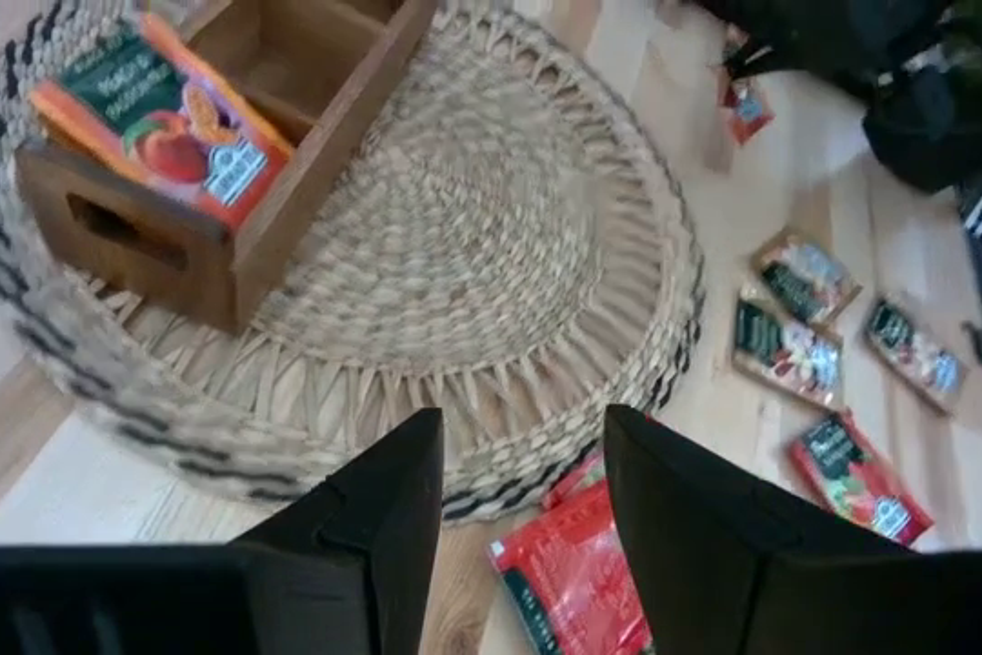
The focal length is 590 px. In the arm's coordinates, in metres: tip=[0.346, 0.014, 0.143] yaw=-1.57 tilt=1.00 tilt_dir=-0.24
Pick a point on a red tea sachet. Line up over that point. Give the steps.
Red tea sachet: at (853, 479)
Spot straight below the gripper: (370, 589)
Offset right in the image: about 0.257 m
Offset up in the image: about 0.069 m
Image right, in the arm's axes = (cos(yaw), sin(yaw)) = (cos(-1.57), sin(-1.57)) = (0.001, -1.000)
Image up, in the arm's axes = (-sin(yaw), cos(yaw)) = (1.000, 0.001)
Move = offset right * image right + offset up * image up = 0.257 * (0.001, -1.000) + 0.069 * (1.000, 0.001) = (0.069, -0.257) m
Goal = tip + move = (0.346, 0.014) + (0.069, -0.257) = (0.415, -0.243) m
Length of the move = sqrt(0.069^2 + (-0.257)^2) = 0.266 m
Already lined up (within 0.02 m)? 0.266 >= 0.02, so no
